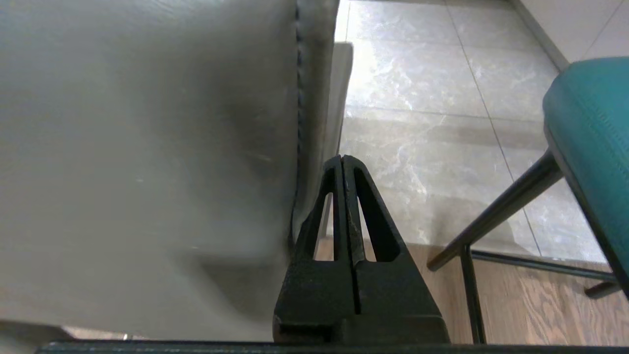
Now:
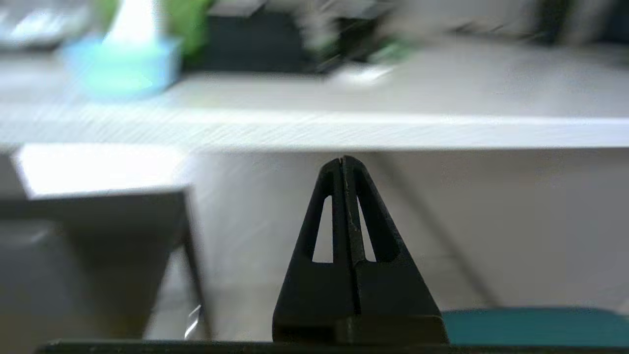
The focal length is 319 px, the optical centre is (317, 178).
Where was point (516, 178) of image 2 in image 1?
out of view
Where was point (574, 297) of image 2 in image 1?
out of view
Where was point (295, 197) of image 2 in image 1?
[426, 59]
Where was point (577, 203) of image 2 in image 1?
out of view
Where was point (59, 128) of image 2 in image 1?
out of view
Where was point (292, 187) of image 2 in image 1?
[423, 49]
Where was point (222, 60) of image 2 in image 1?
out of view
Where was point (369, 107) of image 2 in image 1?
out of view
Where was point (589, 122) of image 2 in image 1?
out of view
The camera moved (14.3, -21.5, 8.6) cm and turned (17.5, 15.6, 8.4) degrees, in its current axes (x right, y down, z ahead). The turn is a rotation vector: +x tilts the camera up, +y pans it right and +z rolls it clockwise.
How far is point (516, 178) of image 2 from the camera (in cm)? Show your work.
Match in image 1: out of view, so can't triangulate
Estimated depth ≈ 100.7 cm
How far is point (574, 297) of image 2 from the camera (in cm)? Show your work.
Match in image 1: out of view, so can't triangulate
Estimated depth ≈ 82.3 cm
